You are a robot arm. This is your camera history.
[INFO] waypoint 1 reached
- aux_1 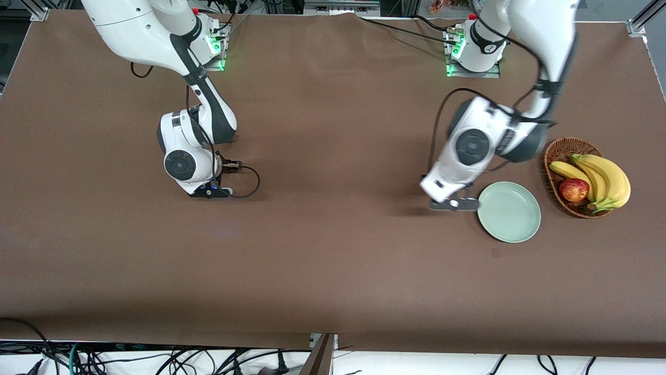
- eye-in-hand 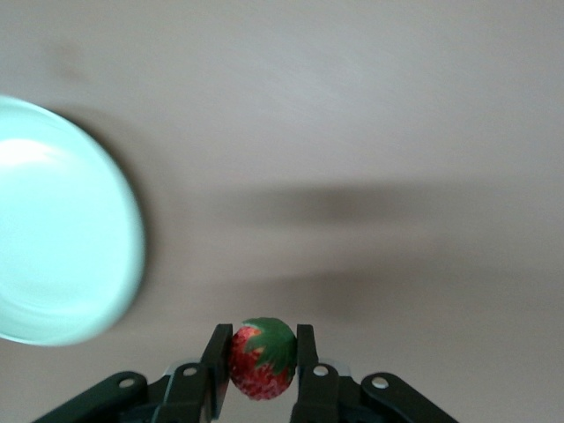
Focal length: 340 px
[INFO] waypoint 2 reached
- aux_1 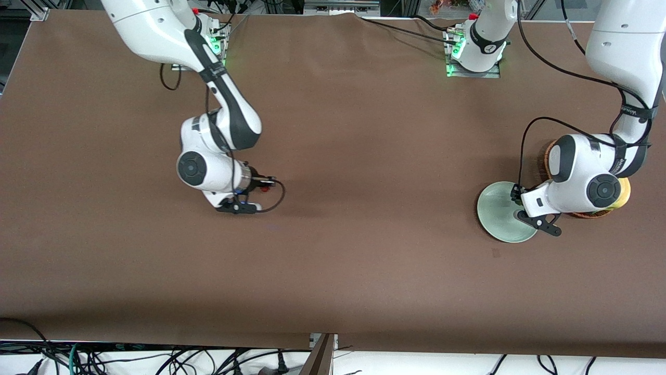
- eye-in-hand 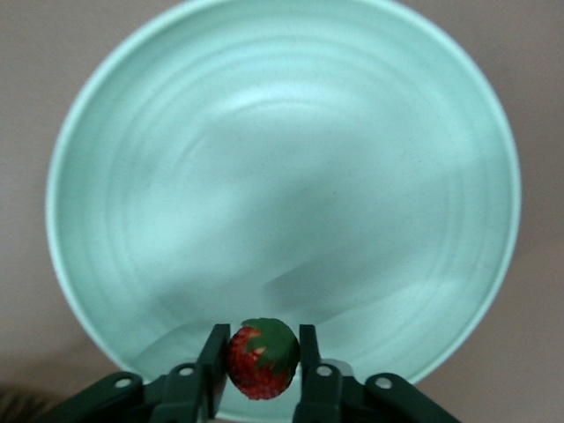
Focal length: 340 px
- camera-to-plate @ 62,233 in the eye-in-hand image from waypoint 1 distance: 281 mm
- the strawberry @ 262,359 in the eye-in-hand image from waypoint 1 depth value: 136 mm
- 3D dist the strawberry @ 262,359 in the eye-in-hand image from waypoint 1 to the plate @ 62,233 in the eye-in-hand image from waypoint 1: 232 mm
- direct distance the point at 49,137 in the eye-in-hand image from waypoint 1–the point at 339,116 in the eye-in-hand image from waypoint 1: 223 mm
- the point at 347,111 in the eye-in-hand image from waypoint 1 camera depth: 238 mm
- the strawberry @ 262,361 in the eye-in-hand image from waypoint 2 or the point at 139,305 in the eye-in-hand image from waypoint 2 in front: the strawberry @ 262,361 in the eye-in-hand image from waypoint 2
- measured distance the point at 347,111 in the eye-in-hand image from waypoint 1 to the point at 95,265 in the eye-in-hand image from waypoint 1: 235 mm
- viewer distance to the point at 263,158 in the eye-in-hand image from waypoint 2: 153 mm
